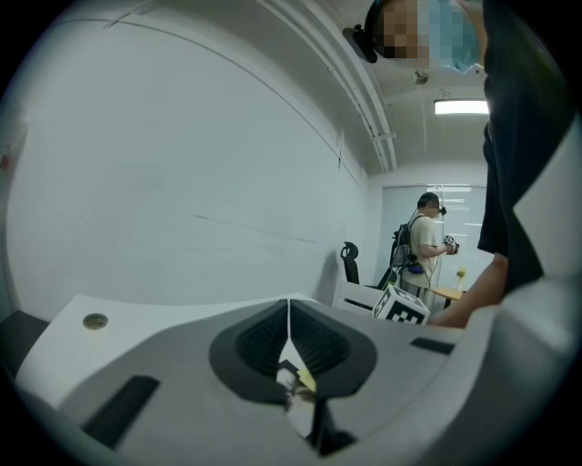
Along the camera's viewing axis, the spot at [293, 272] is 1.08 m out.
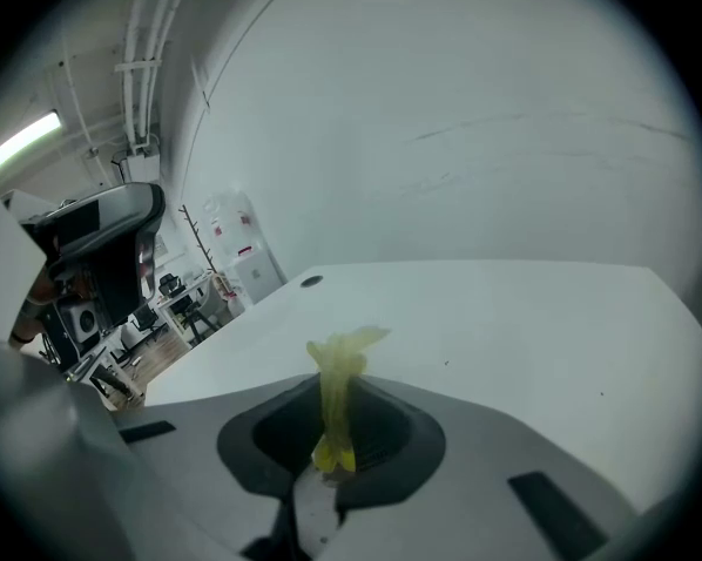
Along the camera's viewing axis, the spot at [372, 257] is 0.77 m out.
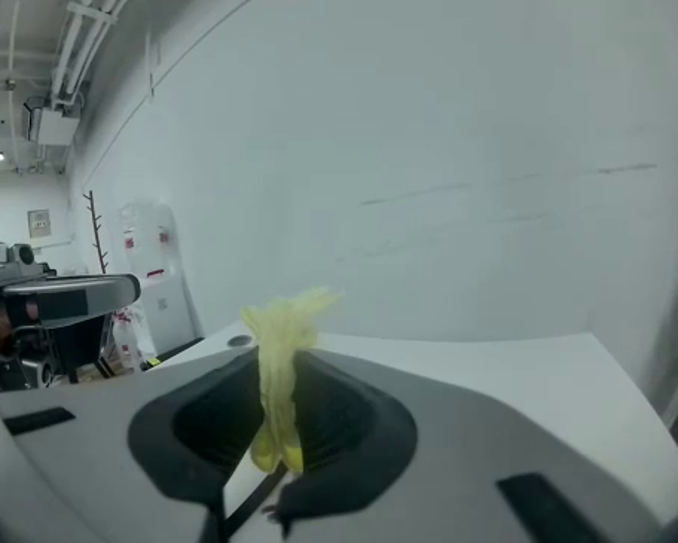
Along the camera's viewing axis, the spot at [85, 232] is 2.02 m out.
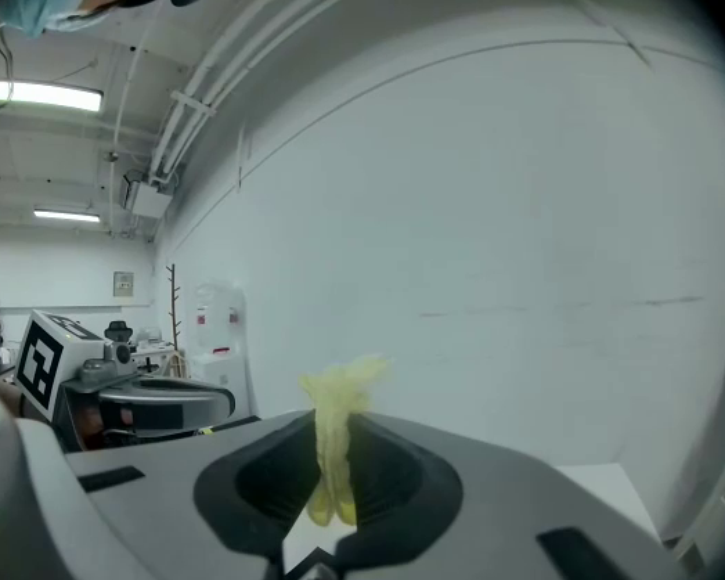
Along the camera's viewing axis, the spot at [496, 164] is 0.59 m out.
